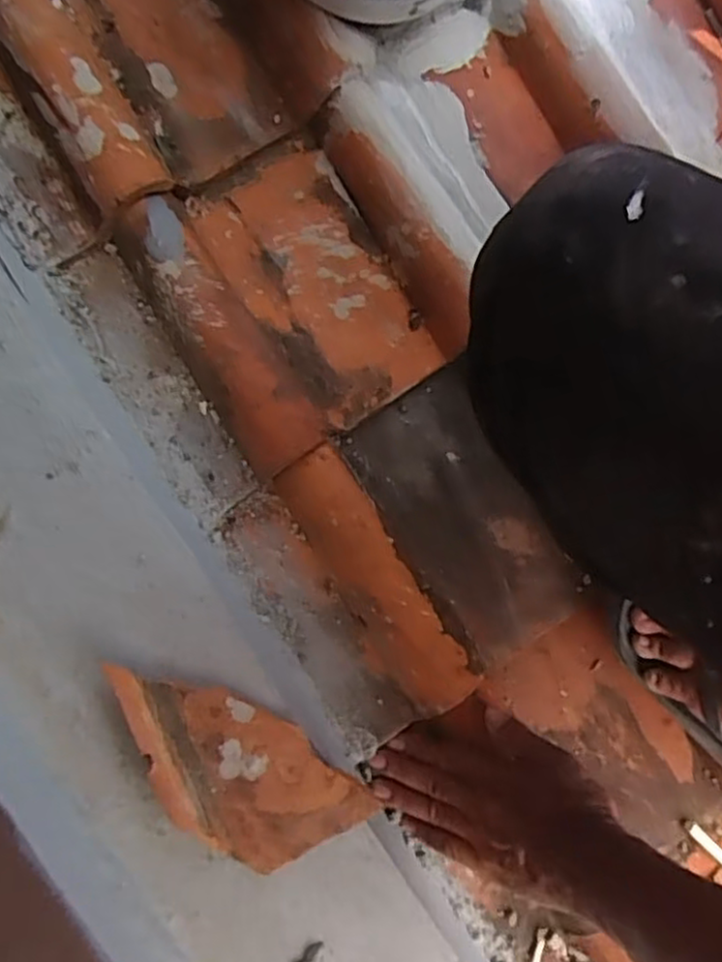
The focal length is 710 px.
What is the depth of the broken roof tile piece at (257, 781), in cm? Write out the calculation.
Edges: (104, 667), (377, 811)
Physical size ≈ 20.1 cm
Size in pixels = √((377 − 104)² + (811 − 667)²) = 309 px
Depth = focal length × physical size ÷ size in pixels = 710 × 20.1 ÷ 309 = 46.2 cm
